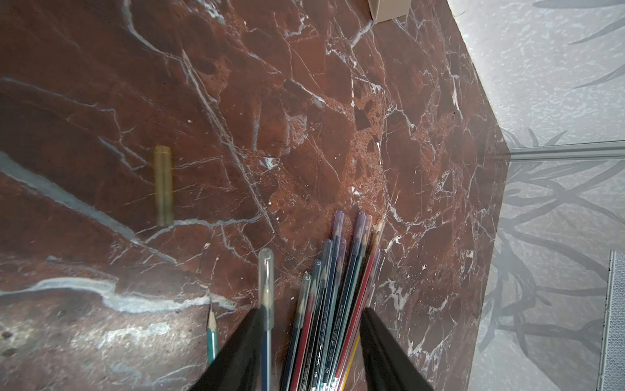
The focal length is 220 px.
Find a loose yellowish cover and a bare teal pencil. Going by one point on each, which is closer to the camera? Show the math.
Loose yellowish cover: at (164, 185), depth ≈ 14.0 cm
Bare teal pencil: at (212, 334), depth ≈ 16.7 cm
Depths: 14.0 < 16.7
Answer: loose yellowish cover
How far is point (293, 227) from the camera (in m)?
0.208
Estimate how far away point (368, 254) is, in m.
0.277
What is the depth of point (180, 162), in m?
0.149
